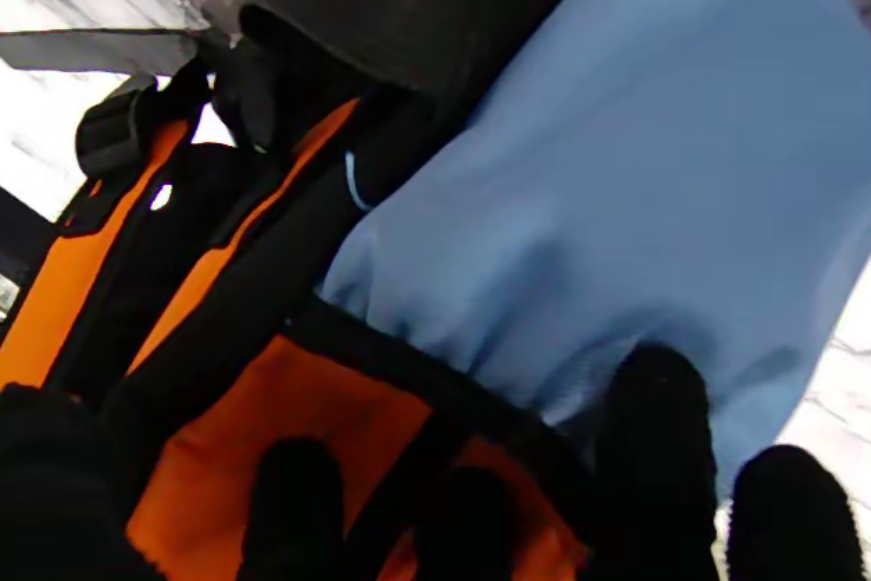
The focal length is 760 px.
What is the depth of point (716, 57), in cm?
12.6
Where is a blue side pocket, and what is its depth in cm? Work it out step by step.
Position in the image: (642, 167)
Edge pixels: (511, 64), (838, 318)
Size in the image = sqrt((838 - 511)^2 + (318 - 64)^2) = 414 px
True size: about 7.5 cm
Depth = focal length * true size / size in the image = 760 * 7.5 / 414 = 13.8 cm
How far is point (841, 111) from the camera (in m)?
0.131
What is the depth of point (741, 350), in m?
0.134
